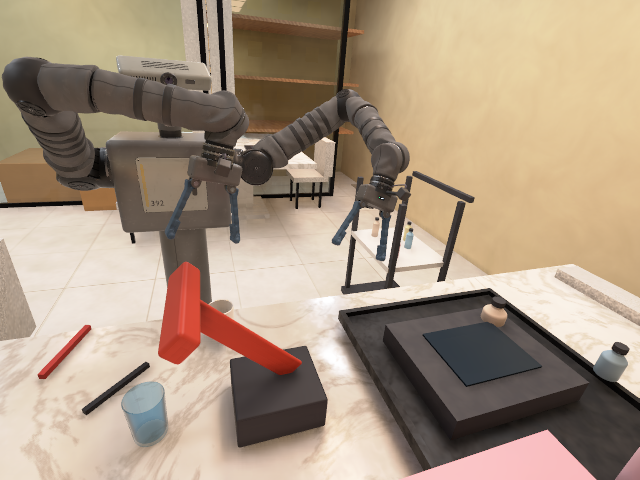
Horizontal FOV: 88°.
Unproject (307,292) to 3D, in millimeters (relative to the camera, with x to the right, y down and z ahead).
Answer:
(-97, 407, 2586)

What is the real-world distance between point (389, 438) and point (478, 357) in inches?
10.71

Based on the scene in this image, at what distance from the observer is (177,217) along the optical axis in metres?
0.671

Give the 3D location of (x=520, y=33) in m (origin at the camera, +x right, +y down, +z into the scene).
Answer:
(1.534, -1.580, 2.552)

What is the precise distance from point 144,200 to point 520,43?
115.85 inches

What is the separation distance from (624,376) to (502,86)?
8.393 ft

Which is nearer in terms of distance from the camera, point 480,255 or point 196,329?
point 196,329

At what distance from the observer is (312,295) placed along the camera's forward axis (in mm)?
2554

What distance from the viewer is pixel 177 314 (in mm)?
515

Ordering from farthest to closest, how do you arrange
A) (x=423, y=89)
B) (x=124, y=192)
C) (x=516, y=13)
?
(x=423, y=89), (x=516, y=13), (x=124, y=192)

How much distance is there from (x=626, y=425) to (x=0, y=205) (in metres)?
5.109

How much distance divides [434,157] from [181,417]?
11.597 ft

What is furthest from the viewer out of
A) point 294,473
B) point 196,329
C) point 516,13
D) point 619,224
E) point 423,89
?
point 423,89

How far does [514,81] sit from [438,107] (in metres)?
0.925

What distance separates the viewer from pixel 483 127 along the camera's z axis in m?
2.956

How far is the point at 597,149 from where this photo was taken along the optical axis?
2.110 m

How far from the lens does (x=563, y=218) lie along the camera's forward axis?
7.697 ft

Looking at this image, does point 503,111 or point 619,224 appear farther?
point 503,111

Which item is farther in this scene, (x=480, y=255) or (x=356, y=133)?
(x=356, y=133)

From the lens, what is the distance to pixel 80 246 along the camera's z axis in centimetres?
299.4

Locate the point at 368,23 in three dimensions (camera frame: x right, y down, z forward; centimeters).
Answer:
(69.5, -310.2, 477.7)

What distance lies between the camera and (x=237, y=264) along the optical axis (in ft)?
9.503

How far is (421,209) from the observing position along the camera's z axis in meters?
3.911
